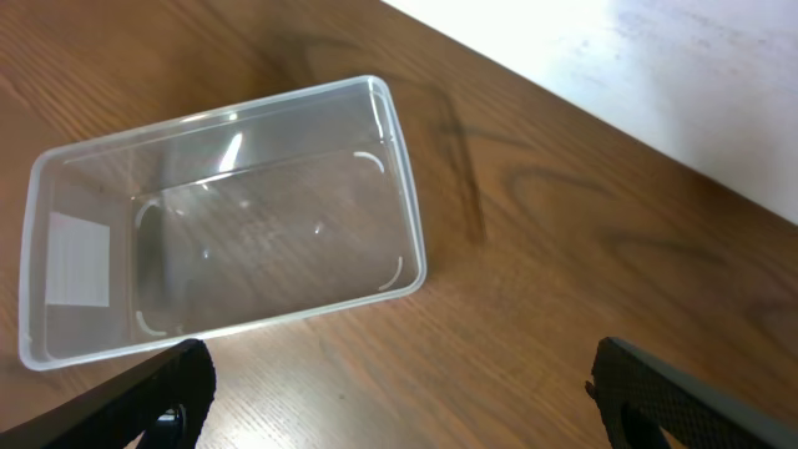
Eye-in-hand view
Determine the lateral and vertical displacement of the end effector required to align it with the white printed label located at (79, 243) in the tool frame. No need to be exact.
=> left 289 mm, down 97 mm
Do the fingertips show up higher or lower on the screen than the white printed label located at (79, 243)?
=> lower
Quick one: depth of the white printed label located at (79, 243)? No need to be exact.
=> about 363 mm
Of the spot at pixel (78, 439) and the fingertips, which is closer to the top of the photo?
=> the fingertips
